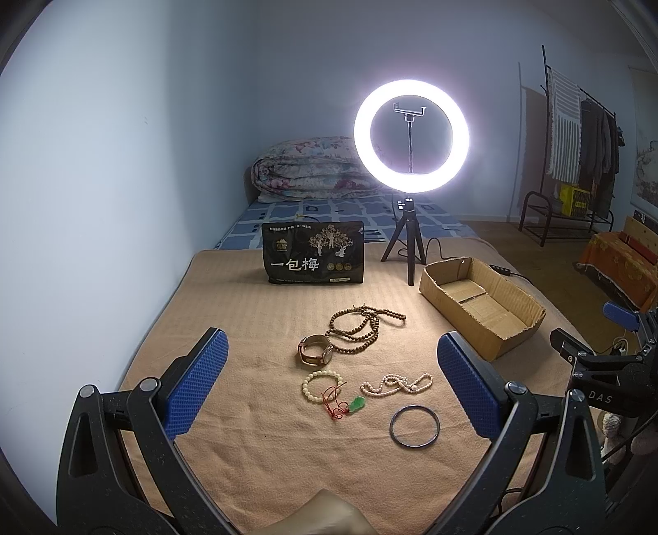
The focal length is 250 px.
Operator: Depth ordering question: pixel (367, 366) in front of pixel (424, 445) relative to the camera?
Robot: no
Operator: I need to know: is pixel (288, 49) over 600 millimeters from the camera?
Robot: yes
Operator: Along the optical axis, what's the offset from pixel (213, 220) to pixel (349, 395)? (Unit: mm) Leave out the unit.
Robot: -511
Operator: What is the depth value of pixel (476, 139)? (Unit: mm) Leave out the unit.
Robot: 1596
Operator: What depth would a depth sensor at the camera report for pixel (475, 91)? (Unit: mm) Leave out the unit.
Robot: 1395
